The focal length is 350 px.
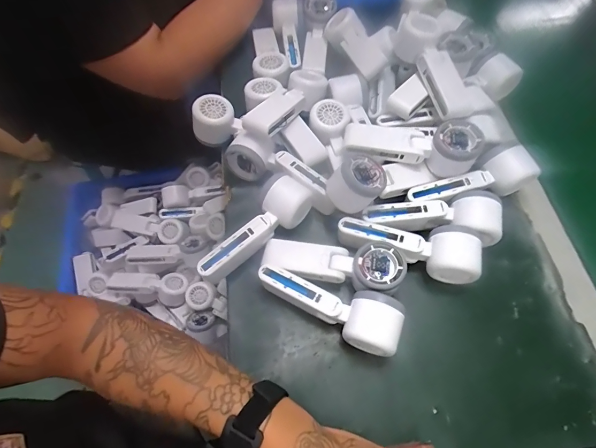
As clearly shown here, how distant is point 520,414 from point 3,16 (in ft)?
2.652

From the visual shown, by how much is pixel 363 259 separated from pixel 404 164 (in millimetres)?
146

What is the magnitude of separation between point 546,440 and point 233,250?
14.71 inches

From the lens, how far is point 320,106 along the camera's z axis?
0.472m

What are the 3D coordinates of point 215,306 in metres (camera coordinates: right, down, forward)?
(-0.165, 0.166, 0.693)

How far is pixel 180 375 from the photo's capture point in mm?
309

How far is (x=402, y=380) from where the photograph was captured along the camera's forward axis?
378 mm

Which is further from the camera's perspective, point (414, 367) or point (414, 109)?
point (414, 109)

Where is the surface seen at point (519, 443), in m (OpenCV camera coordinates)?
(0.219, 0.217, 0.343)

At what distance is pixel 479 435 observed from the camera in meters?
0.351

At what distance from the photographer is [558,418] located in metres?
0.353

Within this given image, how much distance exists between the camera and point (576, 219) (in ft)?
2.421

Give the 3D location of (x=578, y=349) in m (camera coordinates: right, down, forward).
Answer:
(0.304, 0.136, 0.376)

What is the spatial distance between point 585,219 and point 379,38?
0.592 metres

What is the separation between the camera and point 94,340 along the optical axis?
1.044ft

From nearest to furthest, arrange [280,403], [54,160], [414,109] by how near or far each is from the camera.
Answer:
[280,403] → [414,109] → [54,160]

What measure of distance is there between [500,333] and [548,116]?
1.923 ft

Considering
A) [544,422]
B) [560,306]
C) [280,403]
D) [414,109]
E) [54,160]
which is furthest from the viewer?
[54,160]

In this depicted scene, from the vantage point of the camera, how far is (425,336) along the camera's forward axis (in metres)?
0.395

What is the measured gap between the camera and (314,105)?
47.7 centimetres

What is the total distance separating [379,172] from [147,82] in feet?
1.342

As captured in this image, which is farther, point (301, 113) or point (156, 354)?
point (301, 113)

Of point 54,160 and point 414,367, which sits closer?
point 414,367
